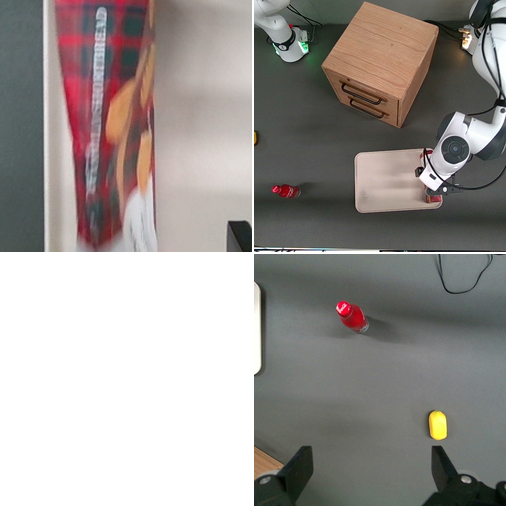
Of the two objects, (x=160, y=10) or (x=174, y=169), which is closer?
(x=160, y=10)

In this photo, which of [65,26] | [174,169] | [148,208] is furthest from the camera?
[174,169]

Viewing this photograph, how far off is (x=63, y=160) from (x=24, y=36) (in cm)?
8.5

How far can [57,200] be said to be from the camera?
0.29 meters

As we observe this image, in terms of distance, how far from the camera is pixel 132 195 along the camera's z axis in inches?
8.02

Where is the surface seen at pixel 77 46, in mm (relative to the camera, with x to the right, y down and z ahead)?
(-19, -32, 169)

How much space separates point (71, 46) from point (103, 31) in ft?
0.05

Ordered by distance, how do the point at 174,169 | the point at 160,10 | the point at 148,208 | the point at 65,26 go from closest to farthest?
the point at 65,26 < the point at 148,208 < the point at 160,10 < the point at 174,169

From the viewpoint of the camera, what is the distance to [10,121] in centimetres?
28.6

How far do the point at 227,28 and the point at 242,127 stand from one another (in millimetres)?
66

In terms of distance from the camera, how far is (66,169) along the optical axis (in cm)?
29.1

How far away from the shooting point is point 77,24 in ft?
0.55

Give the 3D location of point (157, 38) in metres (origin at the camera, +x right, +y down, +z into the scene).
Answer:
(0.021, -0.056, 0.271)

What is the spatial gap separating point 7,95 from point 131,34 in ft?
0.45

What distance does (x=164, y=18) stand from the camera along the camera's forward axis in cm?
26.9

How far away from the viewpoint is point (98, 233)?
18.7 cm

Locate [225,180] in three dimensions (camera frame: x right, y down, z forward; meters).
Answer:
(0.067, 0.035, 0.288)

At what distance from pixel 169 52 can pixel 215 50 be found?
2.9 centimetres

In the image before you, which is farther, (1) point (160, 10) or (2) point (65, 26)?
(1) point (160, 10)

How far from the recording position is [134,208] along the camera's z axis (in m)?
0.21

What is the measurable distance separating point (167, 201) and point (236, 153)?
0.184 feet

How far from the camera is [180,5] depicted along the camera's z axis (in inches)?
10.50
